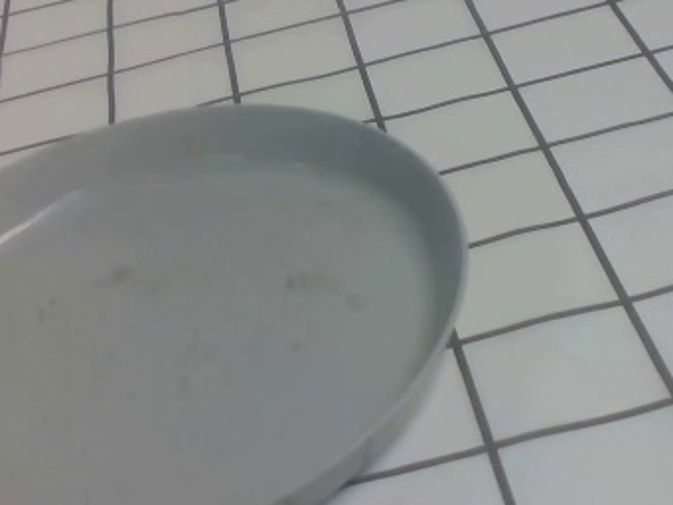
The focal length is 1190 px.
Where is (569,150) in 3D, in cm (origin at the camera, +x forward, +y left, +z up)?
(39.1, -7.6, 3.3)

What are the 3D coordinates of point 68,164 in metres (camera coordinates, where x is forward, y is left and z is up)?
(0.415, 0.091, 0.030)

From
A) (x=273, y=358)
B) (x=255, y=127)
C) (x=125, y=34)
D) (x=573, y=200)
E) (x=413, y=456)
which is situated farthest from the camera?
(x=125, y=34)

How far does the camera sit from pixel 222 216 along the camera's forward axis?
1.295ft

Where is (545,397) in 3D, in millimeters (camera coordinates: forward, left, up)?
(310, -55, -38)

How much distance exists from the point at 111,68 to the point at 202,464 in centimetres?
23.3

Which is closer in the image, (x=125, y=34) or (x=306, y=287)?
(x=306, y=287)

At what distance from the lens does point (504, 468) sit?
0.965 feet

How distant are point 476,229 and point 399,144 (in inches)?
1.45

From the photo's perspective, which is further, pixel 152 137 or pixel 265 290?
pixel 152 137

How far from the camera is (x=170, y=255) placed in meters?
0.384

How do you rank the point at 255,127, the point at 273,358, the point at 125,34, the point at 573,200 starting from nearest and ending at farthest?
the point at 273,358, the point at 573,200, the point at 255,127, the point at 125,34

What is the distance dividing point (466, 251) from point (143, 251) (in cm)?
11.2

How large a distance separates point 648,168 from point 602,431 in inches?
4.33

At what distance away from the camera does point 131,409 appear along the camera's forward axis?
334 mm

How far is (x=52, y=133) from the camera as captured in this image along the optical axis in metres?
0.466

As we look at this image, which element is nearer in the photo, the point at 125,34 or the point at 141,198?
the point at 141,198

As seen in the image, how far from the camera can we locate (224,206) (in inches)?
15.68

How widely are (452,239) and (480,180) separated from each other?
48 mm

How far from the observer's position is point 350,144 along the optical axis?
0.392 metres

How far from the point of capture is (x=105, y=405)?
0.337 meters

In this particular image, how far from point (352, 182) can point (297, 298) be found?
0.175 feet

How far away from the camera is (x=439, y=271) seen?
0.346 metres
